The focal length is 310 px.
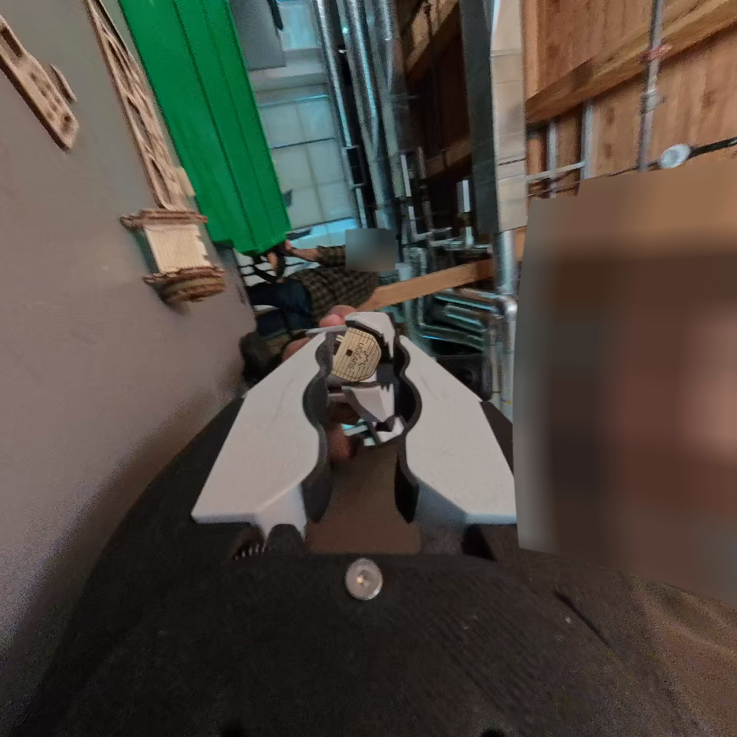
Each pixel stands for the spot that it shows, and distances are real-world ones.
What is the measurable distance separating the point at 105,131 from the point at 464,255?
13.081ft

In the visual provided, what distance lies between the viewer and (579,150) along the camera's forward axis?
2572 millimetres

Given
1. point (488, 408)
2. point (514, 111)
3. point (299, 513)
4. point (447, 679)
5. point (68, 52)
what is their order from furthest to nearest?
1. point (514, 111)
2. point (68, 52)
3. point (488, 408)
4. point (299, 513)
5. point (447, 679)

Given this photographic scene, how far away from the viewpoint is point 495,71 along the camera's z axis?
216.1cm

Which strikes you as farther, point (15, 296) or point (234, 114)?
point (234, 114)

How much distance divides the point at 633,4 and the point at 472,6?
3.288ft

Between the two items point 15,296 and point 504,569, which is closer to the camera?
point 504,569

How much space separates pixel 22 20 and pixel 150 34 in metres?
0.28

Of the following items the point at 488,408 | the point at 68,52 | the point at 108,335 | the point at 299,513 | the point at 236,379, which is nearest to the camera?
the point at 299,513

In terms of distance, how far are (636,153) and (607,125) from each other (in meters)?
0.34

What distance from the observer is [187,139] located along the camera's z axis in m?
0.35

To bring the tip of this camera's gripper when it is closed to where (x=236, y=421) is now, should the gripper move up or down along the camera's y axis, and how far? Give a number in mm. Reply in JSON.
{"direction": "down", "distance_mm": 29}

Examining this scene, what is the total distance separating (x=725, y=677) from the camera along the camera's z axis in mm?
175

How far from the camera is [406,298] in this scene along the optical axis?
3041mm

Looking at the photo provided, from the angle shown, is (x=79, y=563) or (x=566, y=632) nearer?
(x=566, y=632)

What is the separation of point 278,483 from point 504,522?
0.05 meters

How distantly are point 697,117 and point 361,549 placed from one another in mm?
3051

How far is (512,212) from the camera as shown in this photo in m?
2.54

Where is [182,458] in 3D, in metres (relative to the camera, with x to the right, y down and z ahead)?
(-0.045, 0.022, 0.075)

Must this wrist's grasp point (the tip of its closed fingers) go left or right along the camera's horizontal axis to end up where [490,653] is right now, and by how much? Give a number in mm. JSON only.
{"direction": "right", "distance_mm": 17}

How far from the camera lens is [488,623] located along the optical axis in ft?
0.15

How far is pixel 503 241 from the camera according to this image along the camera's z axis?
8.651 ft

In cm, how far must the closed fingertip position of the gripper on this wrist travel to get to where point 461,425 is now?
7.8

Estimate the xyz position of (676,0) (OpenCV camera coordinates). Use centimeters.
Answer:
(167.8, -200.6, 168.4)

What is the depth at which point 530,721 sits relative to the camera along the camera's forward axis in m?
0.04

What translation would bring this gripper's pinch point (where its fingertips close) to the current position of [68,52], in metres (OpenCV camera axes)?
(-0.156, -0.150, 0.009)

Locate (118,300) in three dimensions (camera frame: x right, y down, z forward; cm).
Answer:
(-10.8, -2.9, 13.3)
